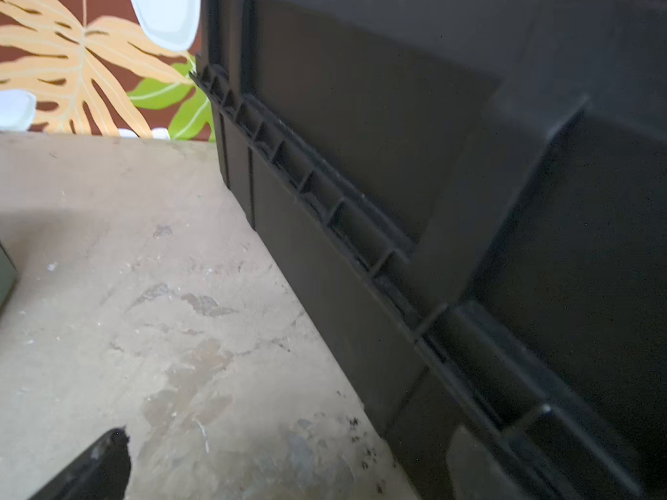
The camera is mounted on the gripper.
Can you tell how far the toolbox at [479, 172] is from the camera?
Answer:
0.08 m.
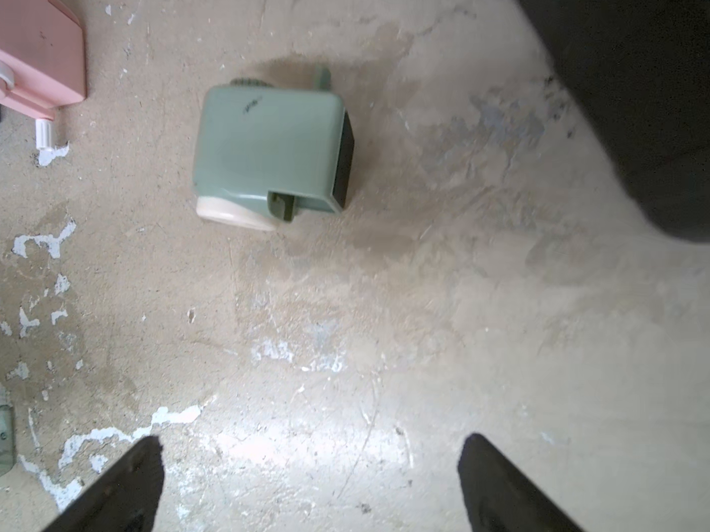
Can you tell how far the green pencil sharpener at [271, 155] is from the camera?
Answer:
0.16 m.
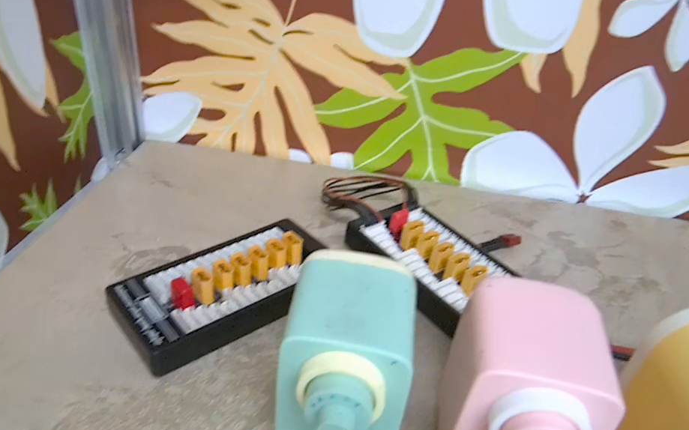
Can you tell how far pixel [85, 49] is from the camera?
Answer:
0.49 m.
